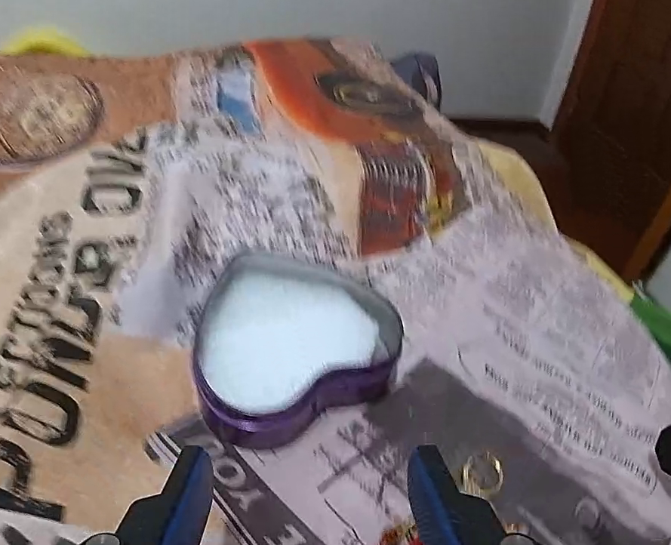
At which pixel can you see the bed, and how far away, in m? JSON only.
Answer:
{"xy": [530, 337], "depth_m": 0.260}

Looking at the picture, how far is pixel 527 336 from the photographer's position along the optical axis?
26.1 centimetres

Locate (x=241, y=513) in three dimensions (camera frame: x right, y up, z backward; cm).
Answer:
(-3.7, -9.6, -16.6)

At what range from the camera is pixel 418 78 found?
134.5cm

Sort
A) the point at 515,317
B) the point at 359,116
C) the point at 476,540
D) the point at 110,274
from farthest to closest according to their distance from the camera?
the point at 359,116 → the point at 515,317 → the point at 110,274 → the point at 476,540

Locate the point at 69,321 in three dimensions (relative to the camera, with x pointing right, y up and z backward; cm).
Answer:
(-13.2, -2.1, -20.4)

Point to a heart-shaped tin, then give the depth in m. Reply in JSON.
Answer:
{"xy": [297, 358], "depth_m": 0.206}

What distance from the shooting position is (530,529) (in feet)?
0.540

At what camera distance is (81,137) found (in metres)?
0.428

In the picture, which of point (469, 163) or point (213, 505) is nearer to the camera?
point (213, 505)

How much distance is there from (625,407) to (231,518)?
0.218 m

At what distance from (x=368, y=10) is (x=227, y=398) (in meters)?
1.506

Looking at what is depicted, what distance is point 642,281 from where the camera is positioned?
112.6cm

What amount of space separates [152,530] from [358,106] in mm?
598

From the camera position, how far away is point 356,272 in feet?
0.954

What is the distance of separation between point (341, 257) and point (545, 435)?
167mm

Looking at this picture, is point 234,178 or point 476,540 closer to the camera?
point 476,540

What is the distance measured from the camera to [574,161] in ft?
6.268

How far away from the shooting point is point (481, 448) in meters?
0.199
